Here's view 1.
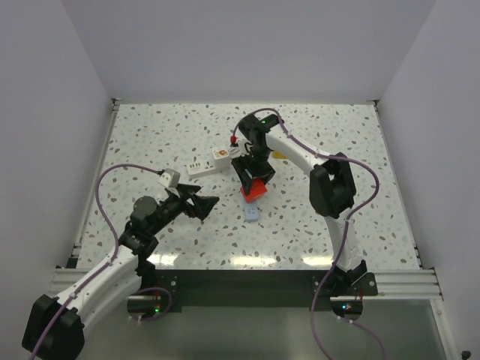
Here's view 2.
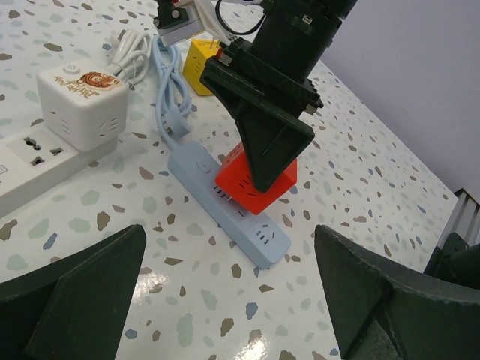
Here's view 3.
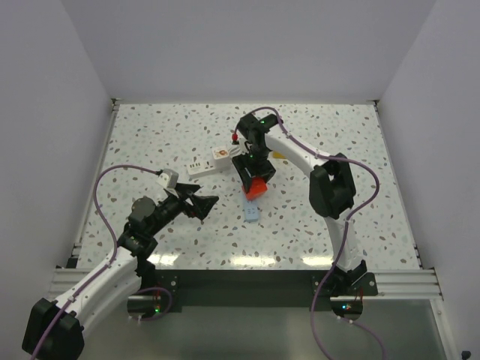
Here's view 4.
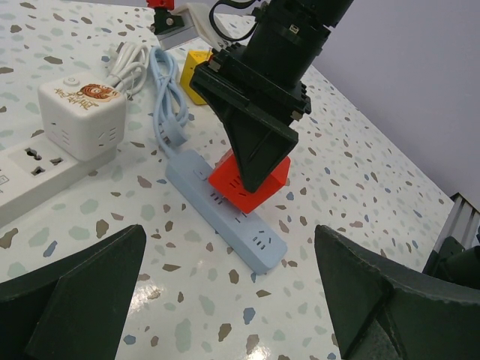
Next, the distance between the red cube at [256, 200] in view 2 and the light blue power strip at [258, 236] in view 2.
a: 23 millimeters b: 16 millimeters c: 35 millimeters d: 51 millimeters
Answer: d: 51 millimeters
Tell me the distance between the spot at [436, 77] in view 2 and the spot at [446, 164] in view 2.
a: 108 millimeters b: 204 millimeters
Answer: b: 204 millimeters
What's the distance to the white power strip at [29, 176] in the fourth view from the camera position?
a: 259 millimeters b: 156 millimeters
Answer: a: 259 millimeters
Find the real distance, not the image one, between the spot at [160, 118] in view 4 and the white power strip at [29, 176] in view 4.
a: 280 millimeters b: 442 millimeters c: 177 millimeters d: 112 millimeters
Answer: c: 177 millimeters
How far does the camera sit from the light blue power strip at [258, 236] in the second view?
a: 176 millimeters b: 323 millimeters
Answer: b: 323 millimeters
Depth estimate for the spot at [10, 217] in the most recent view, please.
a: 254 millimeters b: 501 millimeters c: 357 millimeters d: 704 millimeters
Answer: a: 254 millimeters
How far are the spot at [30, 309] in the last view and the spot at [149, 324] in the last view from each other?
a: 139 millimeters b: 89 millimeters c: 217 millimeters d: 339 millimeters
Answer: c: 217 millimeters
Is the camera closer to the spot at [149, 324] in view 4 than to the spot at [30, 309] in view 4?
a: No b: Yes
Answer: a: No
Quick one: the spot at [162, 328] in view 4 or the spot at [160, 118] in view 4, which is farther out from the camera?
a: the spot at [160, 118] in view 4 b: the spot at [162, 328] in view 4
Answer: a: the spot at [160, 118] in view 4
